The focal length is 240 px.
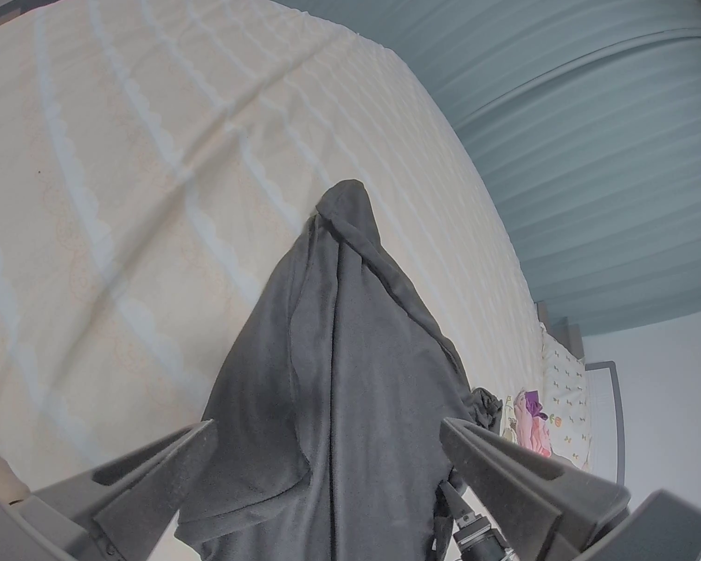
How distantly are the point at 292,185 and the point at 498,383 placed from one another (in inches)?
23.34

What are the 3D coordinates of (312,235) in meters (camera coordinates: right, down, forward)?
(-0.034, -0.041, 0.219)

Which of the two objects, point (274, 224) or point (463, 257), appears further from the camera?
point (463, 257)

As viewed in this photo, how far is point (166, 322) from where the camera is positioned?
0.408 ft

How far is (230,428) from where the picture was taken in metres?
0.123

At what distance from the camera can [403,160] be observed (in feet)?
1.425

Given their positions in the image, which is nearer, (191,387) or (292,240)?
(191,387)

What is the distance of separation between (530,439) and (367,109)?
0.817 meters

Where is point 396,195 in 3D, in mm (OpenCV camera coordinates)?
(72, -132, 368)

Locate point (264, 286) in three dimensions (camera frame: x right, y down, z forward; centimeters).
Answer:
(-6.7, 0.4, 18.0)

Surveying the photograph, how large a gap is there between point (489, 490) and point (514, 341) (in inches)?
31.33

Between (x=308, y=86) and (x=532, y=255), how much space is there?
5.236 feet

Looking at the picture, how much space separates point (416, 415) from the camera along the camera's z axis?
0.830ft

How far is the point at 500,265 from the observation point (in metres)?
0.763

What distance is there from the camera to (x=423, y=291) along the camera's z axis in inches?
13.41

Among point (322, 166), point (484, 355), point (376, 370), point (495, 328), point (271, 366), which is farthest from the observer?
point (495, 328)

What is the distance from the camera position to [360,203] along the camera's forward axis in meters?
0.266

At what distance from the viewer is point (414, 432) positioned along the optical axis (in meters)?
0.242

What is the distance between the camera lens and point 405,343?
0.869ft

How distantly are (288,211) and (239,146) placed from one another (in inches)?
3.10

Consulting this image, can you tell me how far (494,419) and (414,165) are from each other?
20.25 inches

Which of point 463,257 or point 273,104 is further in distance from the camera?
point 463,257

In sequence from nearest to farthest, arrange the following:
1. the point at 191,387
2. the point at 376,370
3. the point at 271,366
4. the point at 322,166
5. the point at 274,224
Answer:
the point at 191,387
the point at 271,366
the point at 274,224
the point at 376,370
the point at 322,166
